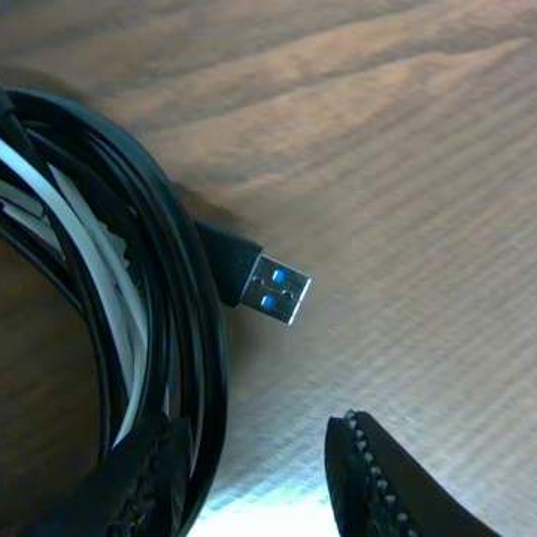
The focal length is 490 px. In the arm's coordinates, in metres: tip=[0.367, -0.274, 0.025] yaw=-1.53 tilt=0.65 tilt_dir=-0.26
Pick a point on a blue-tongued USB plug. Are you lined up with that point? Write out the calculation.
Blue-tongued USB plug: pixel (276, 288)
Going straight down, the gripper lands at: (229, 417)
Error right in the image ≈ 0.009 m
Error up in the image ≈ 0.033 m
Image right, in the arm's axes = (cos(yaw), sin(yaw)) = (cos(-1.53), sin(-1.53)) = (0.041, -0.999)
Image up, in the arm's axes = (-sin(yaw), cos(yaw)) = (0.999, 0.041)
Move = error right × image right + error up × image up = 0.009 × (0.041, -0.999) + 0.033 × (0.999, 0.041) = (0.033, -0.008) m
Goal = tip + move = (0.367, -0.274) + (0.033, -0.008) = (0.400, -0.282) m
Length of the move = √(0.033² + (-0.008)²) = 0.034 m
Lined up (within 0.02 m)? 0.034 ≥ 0.02, so no
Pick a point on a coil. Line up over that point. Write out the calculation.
Coil: pixel (205, 373)
Going straight down, the gripper lands at: (229, 417)
Error right in the image ≈ -0.009 m
Error up in the image ≈ 0.012 m
Image right, in the arm's axes = (cos(yaw), sin(yaw)) = (cos(-1.53), sin(-1.53)) = (0.041, -0.999)
Image up, in the arm's axes = (-sin(yaw), cos(yaw)) = (0.999, 0.041)
Move = error right × image right + error up × image up = -0.009 × (0.041, -0.999) + 0.012 × (0.999, 0.041) = (0.012, 0.009) m
Goal = tip + move = (0.367, -0.274) + (0.012, 0.009) = (0.379, -0.265) m
Length of the move = √(0.012² + 0.009²) = 0.015 m
Lined up already (within 0.02 m)? 0.015 < 0.02, so yes
